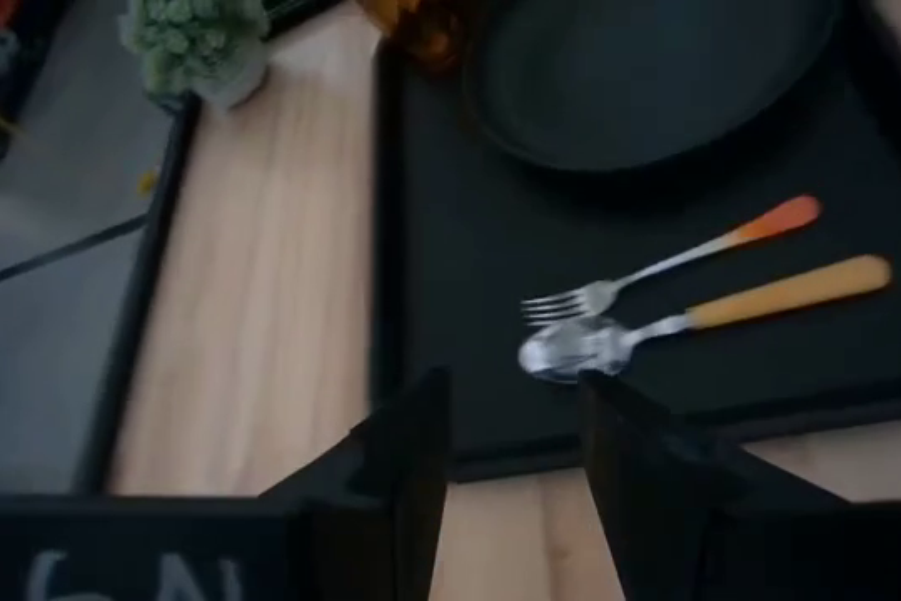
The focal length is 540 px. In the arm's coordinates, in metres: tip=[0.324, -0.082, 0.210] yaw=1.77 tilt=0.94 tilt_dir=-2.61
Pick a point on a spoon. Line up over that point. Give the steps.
Spoon: pixel (688, 321)
Spot straight below the gripper: (665, 527)
Offset right in the image ≈ 0.032 m
Offset up in the image ≈ 0.107 m
Image right, in the arm's axes = (cos(yaw), sin(yaw)) = (cos(1.77), sin(1.77)) = (-0.198, 0.980)
Image up, in the arm's axes = (-sin(yaw), cos(yaw)) = (-0.980, -0.198)
Move = offset right · image right + offset up · image up = 0.032 · (-0.198, 0.980) + 0.107 · (-0.980, -0.198) = (-0.111, 0.010) m
Goal = tip + move = (0.324, -0.082) + (-0.111, 0.010) = (0.213, -0.072) m
Distance to move = √((-0.111)² + 0.010²) = 0.111 m
Lined up before moving (within 0.02 m)? 0.111 ≥ 0.02, so no
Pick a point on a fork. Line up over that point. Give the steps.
Fork: pixel (669, 264)
Spot straight below the gripper: (665, 527)
Offset right in the image ≈ 0.028 m
Offset up in the image ≈ 0.145 m
Image right, in the arm's axes = (cos(yaw), sin(yaw)) = (cos(1.77), sin(1.77)) = (-0.198, 0.980)
Image up, in the arm's axes = (-sin(yaw), cos(yaw)) = (-0.980, -0.198)
Move = offset right · image right + offset up · image up = 0.028 · (-0.198, 0.980) + 0.145 · (-0.980, -0.198) = (-0.148, -0.001) m
Goal = tip + move = (0.324, -0.082) + (-0.148, -0.001) = (0.176, -0.083) m
Distance to move = √((-0.148)² + (-0.001)²) = 0.148 m
Lined up before moving (within 0.02 m)? 0.148 ≥ 0.02, so no
